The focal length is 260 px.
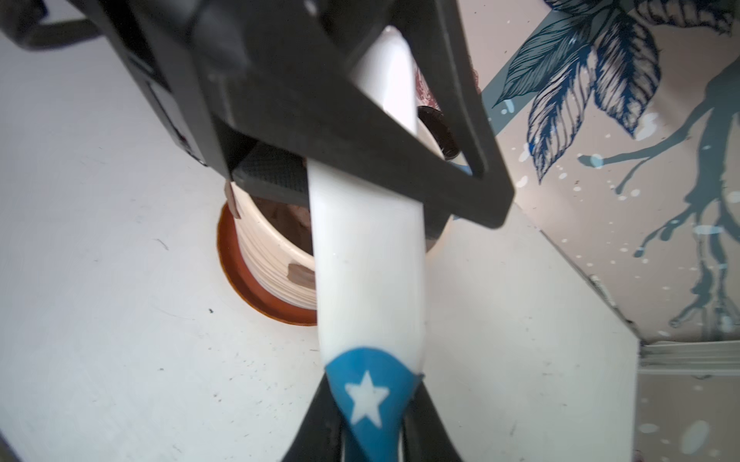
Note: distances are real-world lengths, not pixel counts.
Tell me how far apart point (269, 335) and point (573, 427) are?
0.488m

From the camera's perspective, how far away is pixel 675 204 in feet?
1.536

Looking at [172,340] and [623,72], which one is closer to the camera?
[172,340]

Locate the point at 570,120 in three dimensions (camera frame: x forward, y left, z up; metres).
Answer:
(0.498, -0.383, 0.193)

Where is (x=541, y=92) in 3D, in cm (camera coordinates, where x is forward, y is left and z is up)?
(50.3, -33.0, 24.6)

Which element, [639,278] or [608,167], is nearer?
[608,167]

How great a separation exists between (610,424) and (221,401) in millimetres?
611

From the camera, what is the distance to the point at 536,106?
51.9cm

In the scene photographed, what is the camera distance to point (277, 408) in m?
0.276

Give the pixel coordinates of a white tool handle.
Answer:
[365, 260]

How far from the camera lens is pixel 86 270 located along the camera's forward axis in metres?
0.260

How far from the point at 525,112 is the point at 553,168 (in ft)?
0.421

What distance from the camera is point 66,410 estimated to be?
220mm

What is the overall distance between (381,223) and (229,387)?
293mm

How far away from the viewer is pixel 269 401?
0.276m

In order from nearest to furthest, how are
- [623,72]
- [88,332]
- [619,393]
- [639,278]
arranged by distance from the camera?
[88,332]
[623,72]
[619,393]
[639,278]

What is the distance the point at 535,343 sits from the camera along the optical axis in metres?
0.451

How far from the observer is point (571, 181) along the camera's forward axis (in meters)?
0.548
